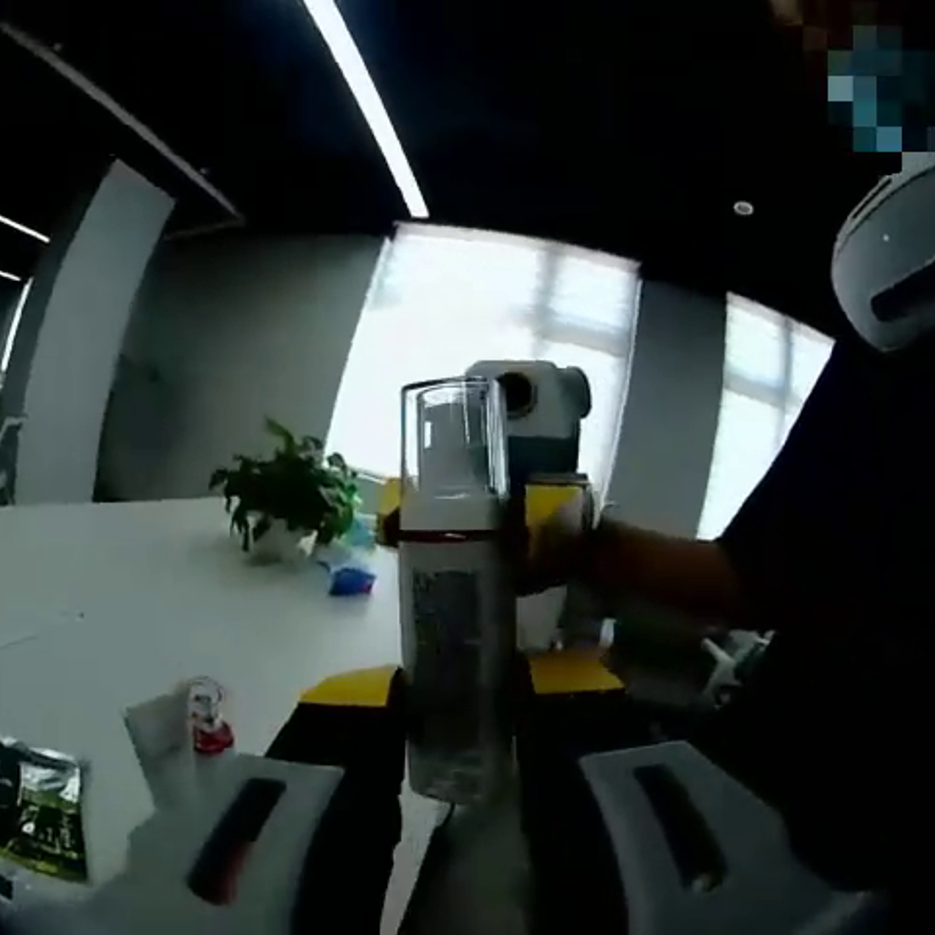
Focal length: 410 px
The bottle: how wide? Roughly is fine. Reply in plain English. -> The breadth of the bottle is about 3 centimeters.
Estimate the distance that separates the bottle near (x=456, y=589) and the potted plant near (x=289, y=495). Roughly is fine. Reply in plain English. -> The estimated distance from the potted plant near (x=289, y=495) to the bottle near (x=456, y=589) is 98 centimeters.
